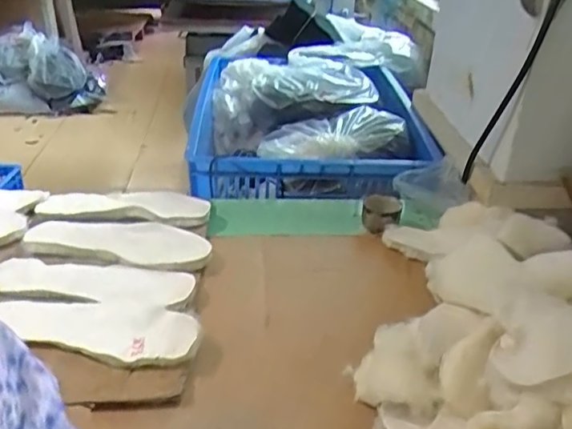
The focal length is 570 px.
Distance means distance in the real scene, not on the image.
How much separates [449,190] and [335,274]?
31.4 centimetres

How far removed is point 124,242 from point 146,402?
292 millimetres

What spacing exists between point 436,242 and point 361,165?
0.232 m

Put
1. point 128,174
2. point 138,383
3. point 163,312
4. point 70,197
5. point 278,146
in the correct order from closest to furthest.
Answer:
point 138,383 → point 163,312 → point 70,197 → point 278,146 → point 128,174

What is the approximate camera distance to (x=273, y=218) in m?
1.011

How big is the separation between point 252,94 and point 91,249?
651 millimetres

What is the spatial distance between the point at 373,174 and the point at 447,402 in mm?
508

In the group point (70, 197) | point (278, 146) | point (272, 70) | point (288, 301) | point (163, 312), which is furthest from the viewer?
point (272, 70)

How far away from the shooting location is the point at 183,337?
643mm

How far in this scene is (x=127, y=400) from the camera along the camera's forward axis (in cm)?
59.6

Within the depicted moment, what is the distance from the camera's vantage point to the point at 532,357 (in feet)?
1.733

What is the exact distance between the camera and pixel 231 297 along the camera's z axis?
2.603ft

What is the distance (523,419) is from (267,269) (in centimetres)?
41.1

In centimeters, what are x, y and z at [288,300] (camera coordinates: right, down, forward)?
(0.3, 11.9, 78.0)

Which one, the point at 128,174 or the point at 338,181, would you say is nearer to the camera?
the point at 338,181

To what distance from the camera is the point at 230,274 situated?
817 millimetres

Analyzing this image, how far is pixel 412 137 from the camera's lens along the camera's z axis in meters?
1.124

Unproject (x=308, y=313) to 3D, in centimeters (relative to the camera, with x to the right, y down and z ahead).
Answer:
(3.1, 13.3, 75.8)

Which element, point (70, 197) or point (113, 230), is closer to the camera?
point (113, 230)

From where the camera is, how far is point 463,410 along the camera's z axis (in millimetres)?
554

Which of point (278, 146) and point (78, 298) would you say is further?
point (278, 146)

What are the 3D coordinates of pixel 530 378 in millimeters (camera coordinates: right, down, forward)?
(222, 150, 514)

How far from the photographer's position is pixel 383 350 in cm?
59.8
